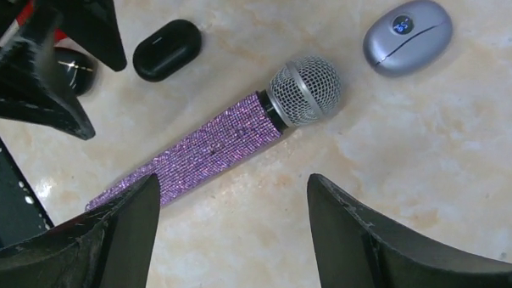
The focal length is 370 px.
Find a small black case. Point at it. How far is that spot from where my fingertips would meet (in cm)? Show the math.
Where the fingertips would meet: pixel (233, 180), depth ≈ 14.9 cm
Small black case: pixel (169, 48), depth ≈ 31.2 cm
Ahead = object depth − fingertip depth = 31.2 − 14.9 = 16.3 cm
Right of the fingertips ≈ -5.9 cm
Down from the fingertips ≈ -8.9 cm
Straight-line distance = √(ahead² + right² + down²) = √(16.3² + (-5.9)² + (-8.9)²) = 19.5 cm
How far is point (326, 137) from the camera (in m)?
0.30
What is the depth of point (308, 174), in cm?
30.3
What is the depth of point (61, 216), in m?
0.36
